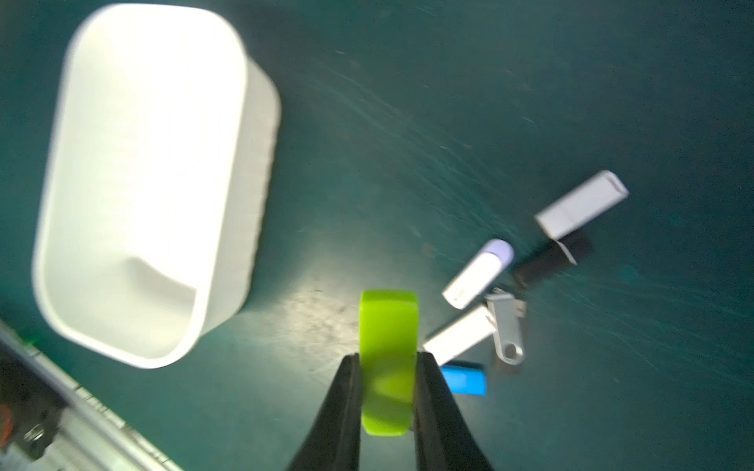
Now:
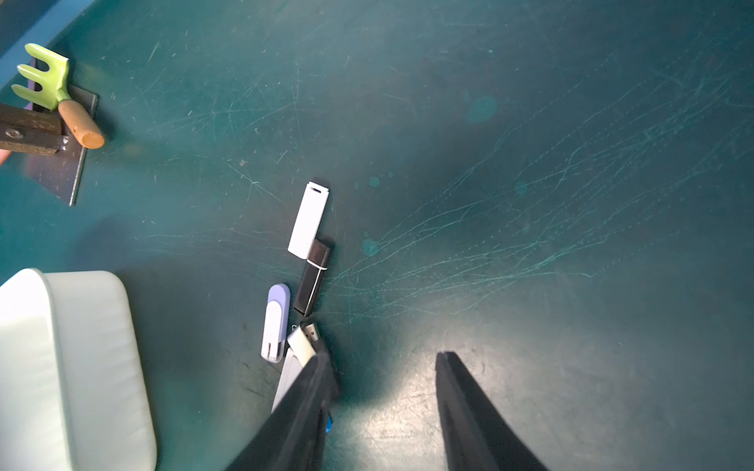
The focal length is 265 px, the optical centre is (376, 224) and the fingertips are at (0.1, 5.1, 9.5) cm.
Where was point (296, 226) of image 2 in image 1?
[564, 202]
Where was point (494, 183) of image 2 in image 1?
out of view
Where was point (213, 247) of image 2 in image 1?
[431, 150]
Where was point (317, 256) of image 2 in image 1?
[572, 246]
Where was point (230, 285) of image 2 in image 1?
[433, 201]
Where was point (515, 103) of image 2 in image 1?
out of view
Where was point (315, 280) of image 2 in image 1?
[555, 266]
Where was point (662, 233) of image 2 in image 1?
out of view
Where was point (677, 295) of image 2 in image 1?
out of view
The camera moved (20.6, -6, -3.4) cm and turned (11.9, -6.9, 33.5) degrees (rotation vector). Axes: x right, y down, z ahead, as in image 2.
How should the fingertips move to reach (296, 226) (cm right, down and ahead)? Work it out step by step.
In image 1: (564, 202)
Lens distortion: small
With the camera's turn undone = (564, 202) rotated by (-11.9, 6.9, -33.5) degrees = (575, 140)
Shift in x = 575 - 296 = 279 px
Pixels from centre = 575 - 376 = 199 px
Depth = (focal length × move right - pixels from centre × move ahead) / shift = (265 × 20.6 - 199 × (-3.4)) / 279 = (5459 - (-676.6)) / 279 = 6135.6 / 279 = 22.0 cm
Right of the camera = (x - centre x) × depth / focal length = (296 - 376) × 22.0 / 265 = -6.6 cm
Down from the camera = (y - centre y) × depth / focal length = (226 - 224) × 22.0 / 265 = 0.2 cm
From the fingertips = (right, down, depth) - fingertips = (-6.6, 0.2, 22.0) - (0.1, 5.1, 9.5) = (-6.7, -4.9, 12.5) cm
Is that point where the fingertips would close? no
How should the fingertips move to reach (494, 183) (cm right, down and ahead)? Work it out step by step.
In image 1: out of view, so can't triangulate
Depth by eye ≈ 17.3 cm
Right of the camera ≈ 7.7 cm
Down from the camera ≈ -2.5 cm
From the fingertips = (right, down, depth) - fingertips = (7.7, -2.5, 17.3) - (0.1, 5.1, 9.5) = (7.6, -7.6, 7.8) cm
Is that point where the fingertips would close? no
